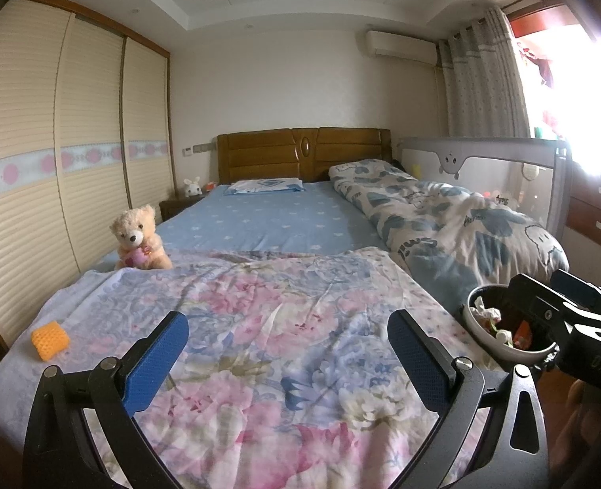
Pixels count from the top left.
Q1. Which of the two, the spot at (244, 333) or the spot at (464, 264), is further from the camera?
A1. the spot at (464, 264)

Q2. Seen from the camera, which is farther off, the spot at (131, 309) or the spot at (124, 328)?
A2. the spot at (131, 309)

Q3. camera-to-spot at (333, 205) minus camera-to-spot at (274, 296)?
A3. about 101.9cm

Q4. how far apart the spot at (131, 309) and the spot at (381, 96)
A4. about 270.2cm

Q5. the spot at (381, 96) further than 500cm from cam
Yes or no?
A5. no

Q6. how far is the spot at (464, 264) from the spot at (244, 333) in real life
A6. about 47.6cm

